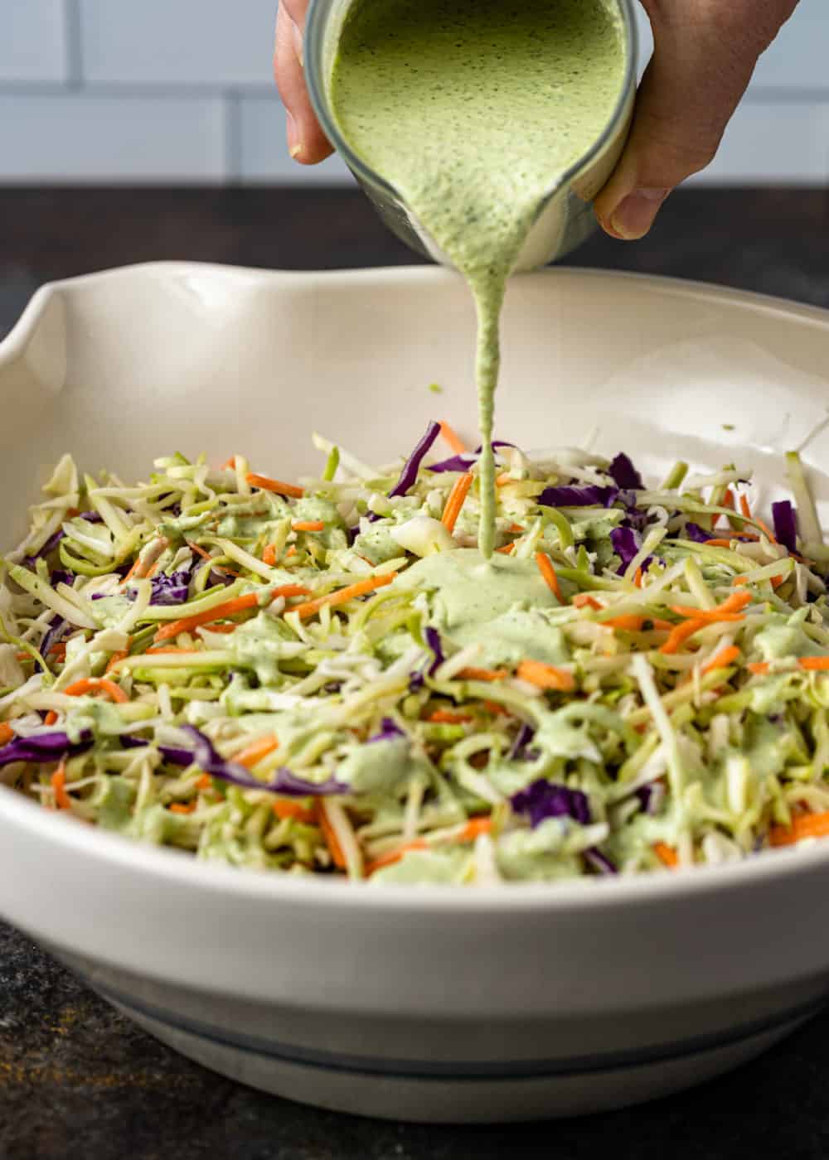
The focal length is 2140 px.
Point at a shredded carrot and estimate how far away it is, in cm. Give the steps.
Location: (225, 611)
Opposite edges: (153, 637), (303, 586)
Size in the image = sqrt((303 - 153)**2 + (637 - 586)**2) = 158 px
Actual size ~ 4.2 cm
Distance from the camera = focal length * actual size / size in the image = 2140 * 4.2 / 158 = 56.9 cm
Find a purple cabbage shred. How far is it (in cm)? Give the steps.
Location: (551, 803)
Opposite edges: (510, 798), (589, 808)
Size in the image = sqrt((589 - 510)**2 + (808 - 798)**2) = 80 px
Actual size ~ 1.8 cm
Distance from the camera = focal length * actual size / size in the image = 2140 * 1.8 / 80 = 48.1 cm
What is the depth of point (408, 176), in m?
0.563
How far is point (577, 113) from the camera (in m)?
0.575
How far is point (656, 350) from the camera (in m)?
0.722
